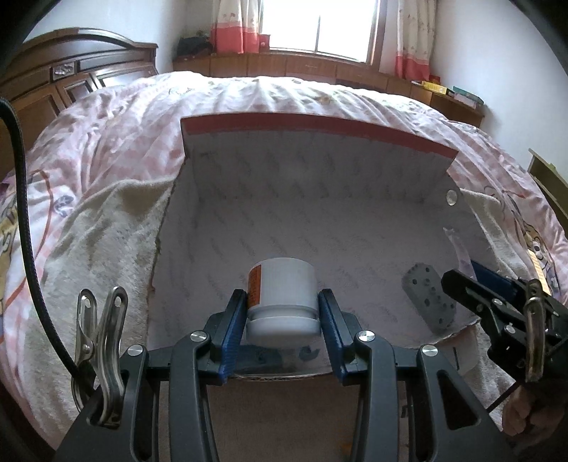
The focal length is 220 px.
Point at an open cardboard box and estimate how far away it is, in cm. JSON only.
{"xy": [320, 128], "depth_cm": 16.0}
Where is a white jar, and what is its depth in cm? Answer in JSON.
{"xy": [282, 297], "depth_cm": 10.3}
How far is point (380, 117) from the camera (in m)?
0.401
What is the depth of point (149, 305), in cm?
9.7
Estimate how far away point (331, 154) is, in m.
0.182
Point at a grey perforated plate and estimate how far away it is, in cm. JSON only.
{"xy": [428, 302], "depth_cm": 15.4}
